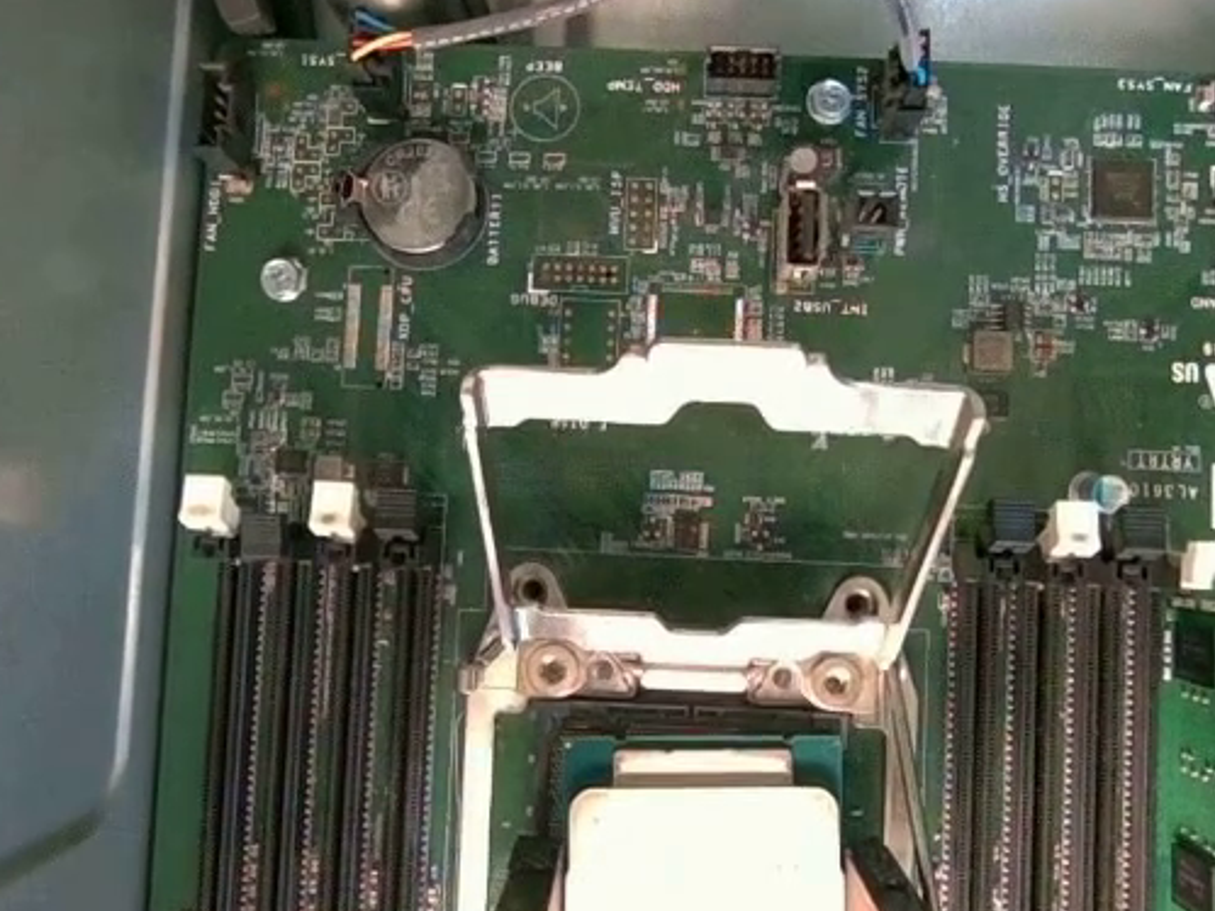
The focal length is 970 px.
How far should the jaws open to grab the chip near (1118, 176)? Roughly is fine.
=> Looks like 1 cm.
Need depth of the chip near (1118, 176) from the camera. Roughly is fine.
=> I'd say 17 cm.
